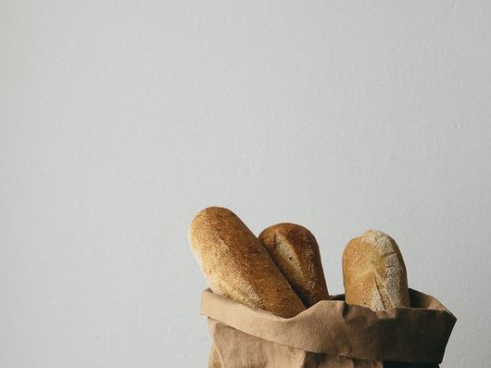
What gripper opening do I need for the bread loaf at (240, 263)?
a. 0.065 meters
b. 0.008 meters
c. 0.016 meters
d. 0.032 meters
a
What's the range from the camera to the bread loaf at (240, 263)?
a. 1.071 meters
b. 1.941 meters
a
